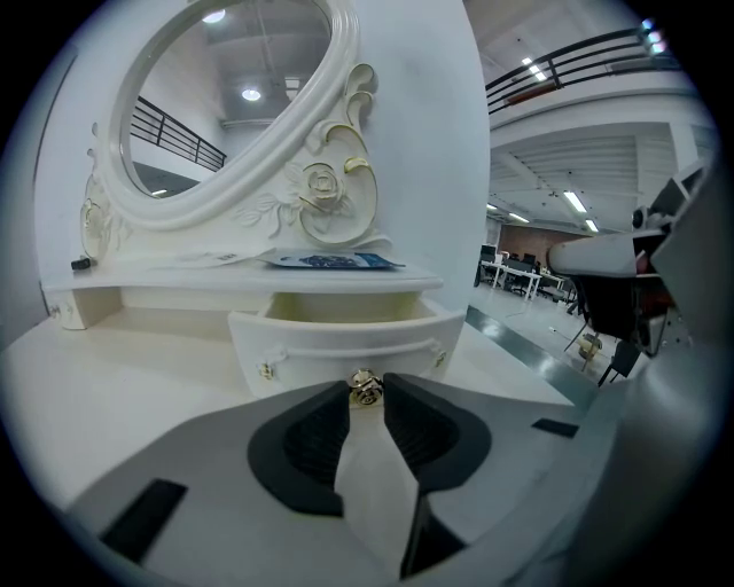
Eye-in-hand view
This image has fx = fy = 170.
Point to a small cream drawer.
(345, 331)

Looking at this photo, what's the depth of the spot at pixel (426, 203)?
around 31.8 cm

